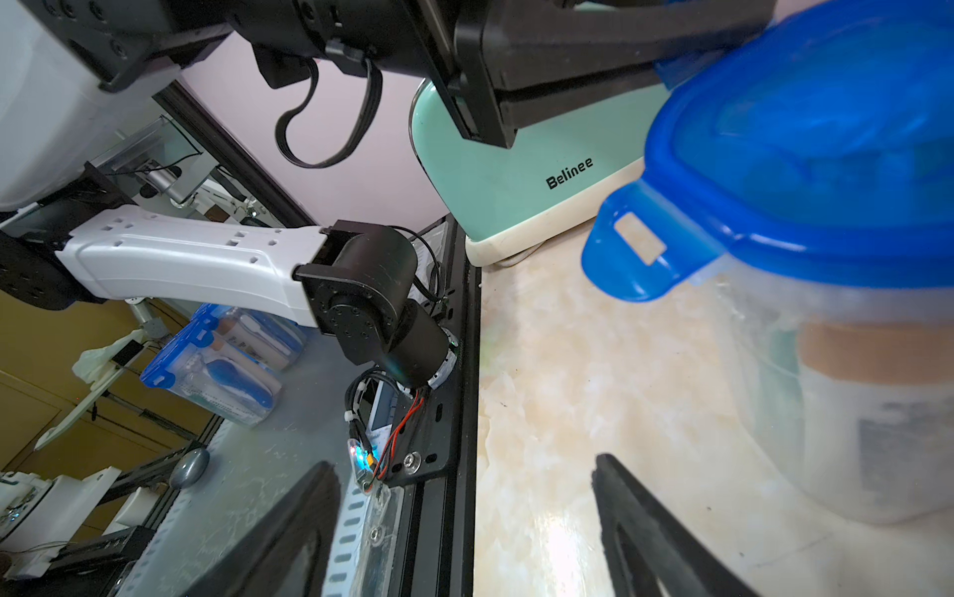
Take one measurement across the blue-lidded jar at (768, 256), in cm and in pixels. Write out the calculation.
True size ≈ 16.6 cm
Edges: (768, 30), (768, 455)
Size in pixels = 455 − 30 = 425 px
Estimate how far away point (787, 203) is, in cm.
7.3
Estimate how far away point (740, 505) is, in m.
0.15
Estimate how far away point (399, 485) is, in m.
0.27
